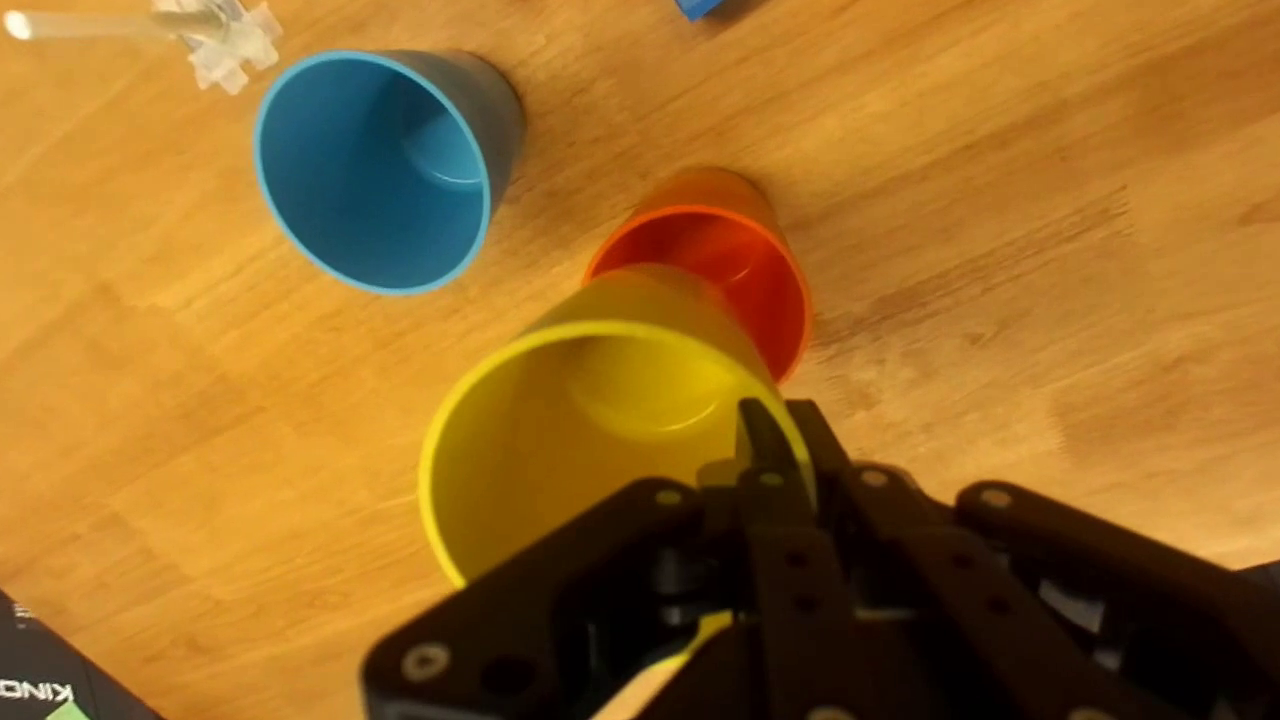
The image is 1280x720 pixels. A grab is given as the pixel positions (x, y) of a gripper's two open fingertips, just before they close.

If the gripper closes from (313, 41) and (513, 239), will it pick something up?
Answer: Yes

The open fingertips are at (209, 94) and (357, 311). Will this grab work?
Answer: No

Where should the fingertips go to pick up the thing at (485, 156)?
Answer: [[321, 36], [485, 262]]

